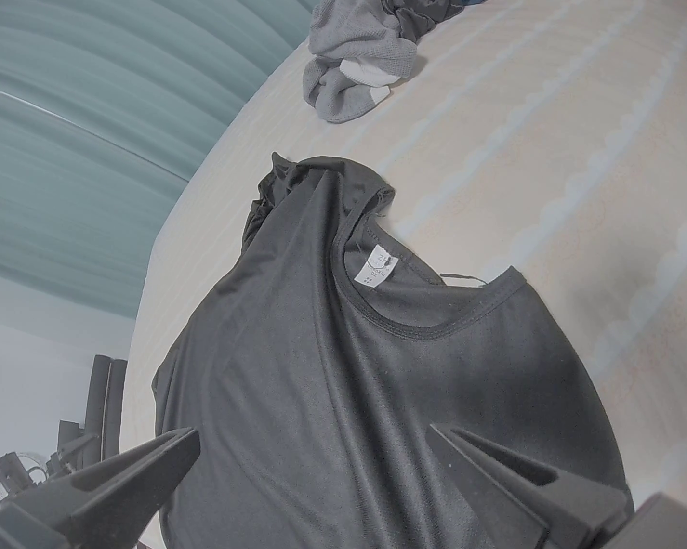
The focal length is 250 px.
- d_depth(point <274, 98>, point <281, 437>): 18in
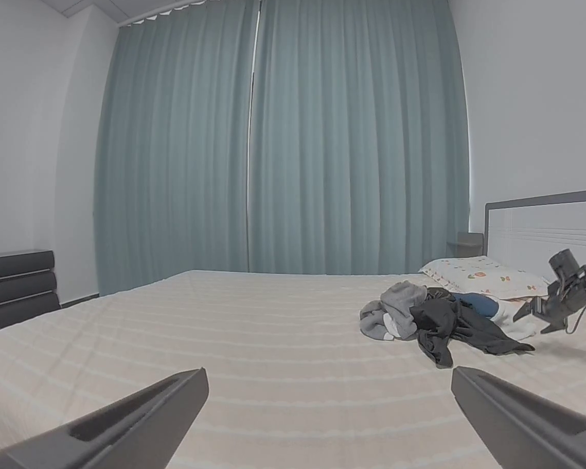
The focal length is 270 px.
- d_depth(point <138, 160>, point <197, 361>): 65in
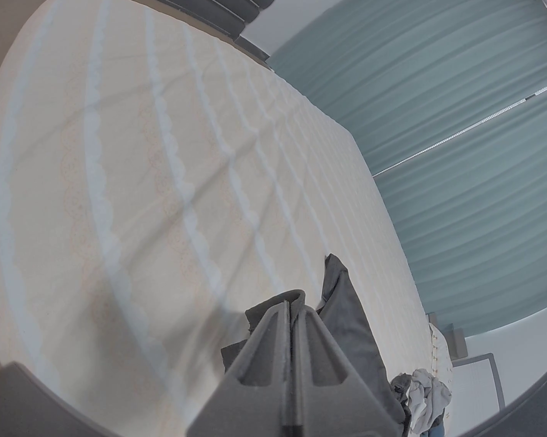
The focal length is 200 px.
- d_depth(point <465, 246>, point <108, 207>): 39in
